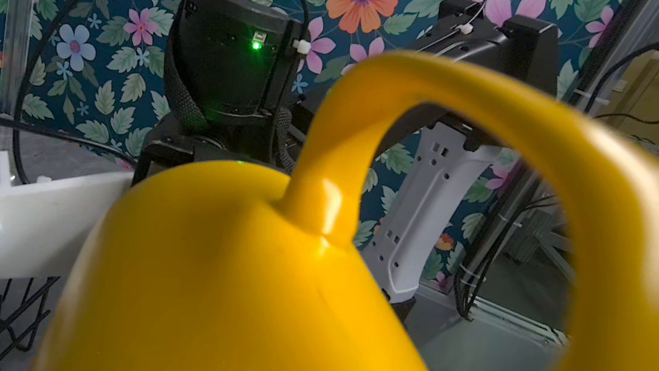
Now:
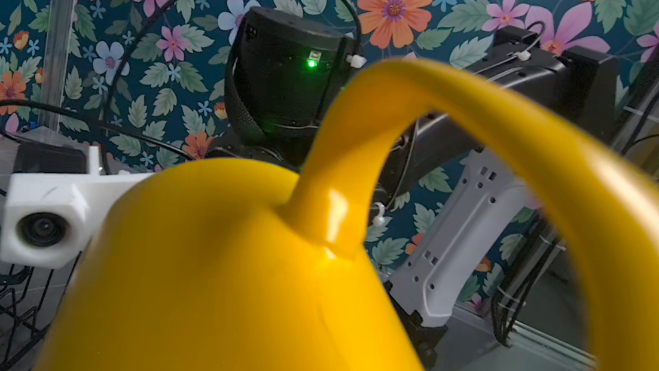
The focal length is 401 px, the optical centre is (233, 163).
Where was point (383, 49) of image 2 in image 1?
[352, 34]
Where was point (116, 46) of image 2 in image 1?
[81, 29]
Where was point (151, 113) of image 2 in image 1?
[119, 100]
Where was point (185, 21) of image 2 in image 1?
[153, 4]
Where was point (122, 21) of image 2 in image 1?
[87, 3]
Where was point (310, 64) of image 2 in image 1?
moved
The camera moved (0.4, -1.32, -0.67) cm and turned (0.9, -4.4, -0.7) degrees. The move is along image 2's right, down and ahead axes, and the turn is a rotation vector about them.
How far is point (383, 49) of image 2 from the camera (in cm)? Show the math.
In image 1: (352, 34)
Lens distortion: small, but non-square pixels can throw off triangulation
Estimated depth ~ 70.6 cm
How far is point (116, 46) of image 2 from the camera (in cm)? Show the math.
In image 1: (81, 29)
Lens distortion: small, but non-square pixels can throw off triangulation
Estimated depth ~ 85.6 cm
